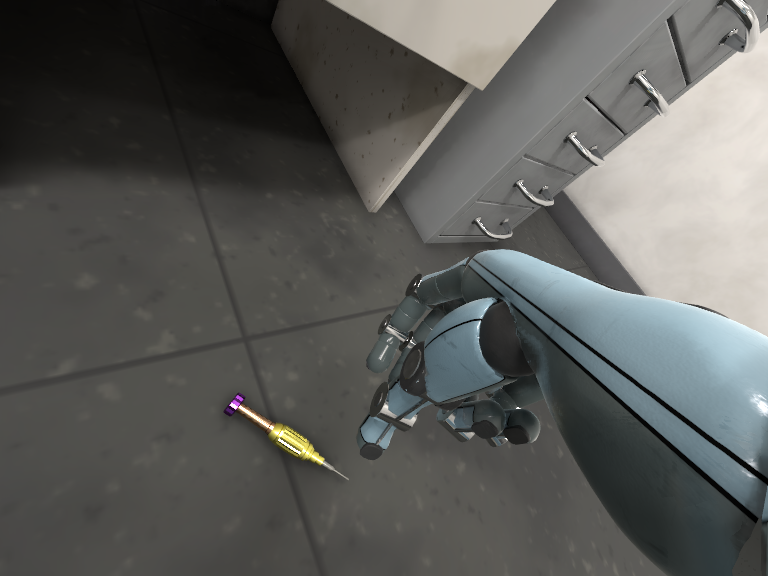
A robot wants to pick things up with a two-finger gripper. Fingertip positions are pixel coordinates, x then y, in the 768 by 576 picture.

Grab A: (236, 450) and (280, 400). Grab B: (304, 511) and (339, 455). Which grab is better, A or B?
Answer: A

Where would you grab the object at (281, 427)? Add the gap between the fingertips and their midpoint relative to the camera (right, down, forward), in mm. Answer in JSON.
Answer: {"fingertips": [[276, 464], [299, 423]], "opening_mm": 40, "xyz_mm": [-86, 140, 298]}

